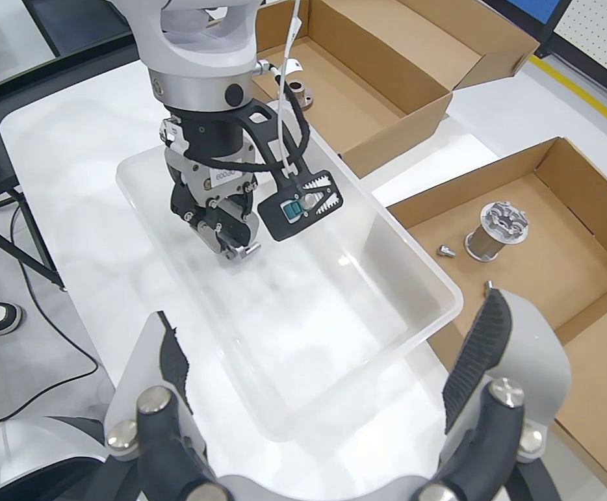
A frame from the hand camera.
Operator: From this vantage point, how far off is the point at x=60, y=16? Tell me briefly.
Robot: Along the camera's viewing axis, the point at x=60, y=16 is 183.8 centimetres out.
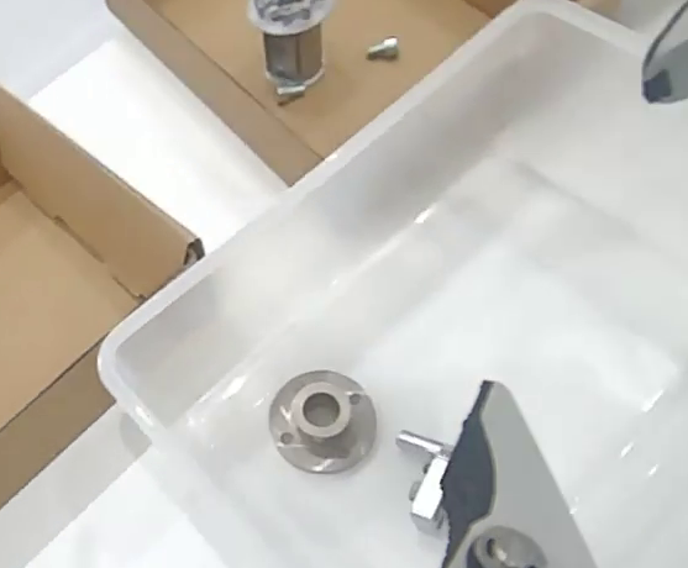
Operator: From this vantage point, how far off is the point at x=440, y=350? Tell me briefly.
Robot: Along the camera's viewing axis, the point at x=440, y=350 is 35.3 centimetres out.
